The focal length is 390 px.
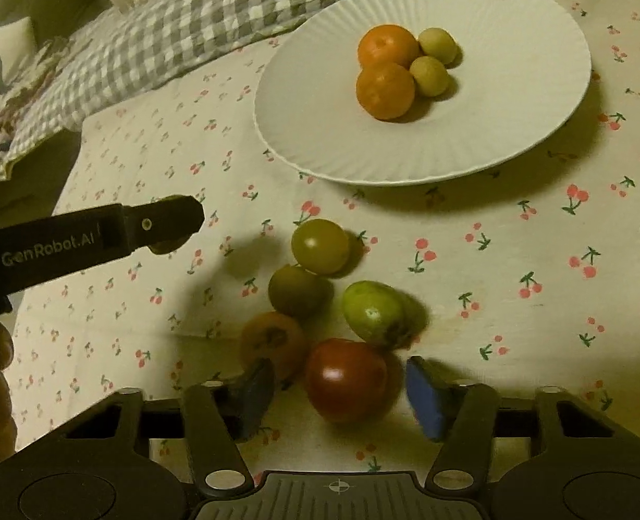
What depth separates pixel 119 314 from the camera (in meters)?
0.278

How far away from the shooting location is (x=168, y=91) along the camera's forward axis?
15.93 inches

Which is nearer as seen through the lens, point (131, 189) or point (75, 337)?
point (75, 337)

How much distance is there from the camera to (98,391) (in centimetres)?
25.6

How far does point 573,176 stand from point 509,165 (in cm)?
3.6

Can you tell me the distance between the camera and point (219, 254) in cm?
25.4

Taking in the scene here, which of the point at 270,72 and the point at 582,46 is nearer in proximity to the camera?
the point at 582,46

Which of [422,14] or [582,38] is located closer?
[582,38]

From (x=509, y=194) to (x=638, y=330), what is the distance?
0.096 metres

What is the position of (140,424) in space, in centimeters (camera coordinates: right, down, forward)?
(-4.0, 3.6, 7.4)

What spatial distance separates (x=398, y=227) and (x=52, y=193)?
845 millimetres

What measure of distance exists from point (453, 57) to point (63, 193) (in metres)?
0.482

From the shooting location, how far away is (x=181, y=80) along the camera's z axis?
40.0 cm

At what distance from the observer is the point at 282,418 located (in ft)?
0.609

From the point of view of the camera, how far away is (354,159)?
199mm

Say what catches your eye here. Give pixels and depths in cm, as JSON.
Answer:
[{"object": "orange fruit", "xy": [271, 343], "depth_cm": 18.0}, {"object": "light green fruit", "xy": [374, 313], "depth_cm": 16.8}, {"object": "dark red fruit", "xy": [346, 378], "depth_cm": 15.4}]

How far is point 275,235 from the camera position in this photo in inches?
9.42

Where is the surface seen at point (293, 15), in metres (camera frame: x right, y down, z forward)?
(-0.029, -0.239, 0.326)
